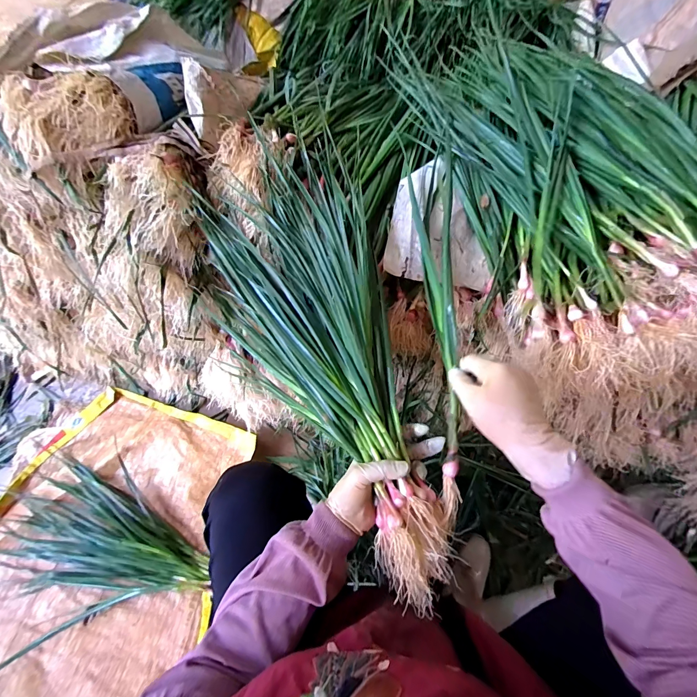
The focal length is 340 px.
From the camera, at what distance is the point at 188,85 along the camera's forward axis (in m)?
0.514

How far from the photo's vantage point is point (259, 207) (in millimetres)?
478

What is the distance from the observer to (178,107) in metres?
0.572

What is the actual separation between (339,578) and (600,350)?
412 millimetres

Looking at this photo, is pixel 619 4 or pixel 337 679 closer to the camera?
pixel 337 679

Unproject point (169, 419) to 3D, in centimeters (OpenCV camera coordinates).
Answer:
(-44.5, 17.7, 85.5)

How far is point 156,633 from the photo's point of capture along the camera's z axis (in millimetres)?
689

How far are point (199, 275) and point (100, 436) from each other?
0.595 metres

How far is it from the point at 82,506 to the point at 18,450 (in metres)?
0.247

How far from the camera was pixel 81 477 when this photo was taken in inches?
30.71

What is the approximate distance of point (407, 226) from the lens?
20.24 inches

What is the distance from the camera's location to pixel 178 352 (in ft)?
2.693

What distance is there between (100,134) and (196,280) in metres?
0.223

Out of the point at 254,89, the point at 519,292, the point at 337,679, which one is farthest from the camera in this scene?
the point at 254,89

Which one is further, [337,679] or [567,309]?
[567,309]

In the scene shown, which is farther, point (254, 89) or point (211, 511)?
point (254, 89)

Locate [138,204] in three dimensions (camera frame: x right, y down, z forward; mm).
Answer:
(-292, -200, 479)

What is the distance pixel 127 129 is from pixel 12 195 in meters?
0.211

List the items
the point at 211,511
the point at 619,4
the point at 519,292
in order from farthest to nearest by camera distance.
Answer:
the point at 619,4 > the point at 519,292 > the point at 211,511

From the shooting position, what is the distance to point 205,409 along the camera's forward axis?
2.970 feet

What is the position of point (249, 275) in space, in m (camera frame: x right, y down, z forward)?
(-0.138, -0.103, 0.483)

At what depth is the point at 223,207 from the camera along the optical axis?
1.665 feet

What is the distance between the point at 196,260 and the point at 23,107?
264mm
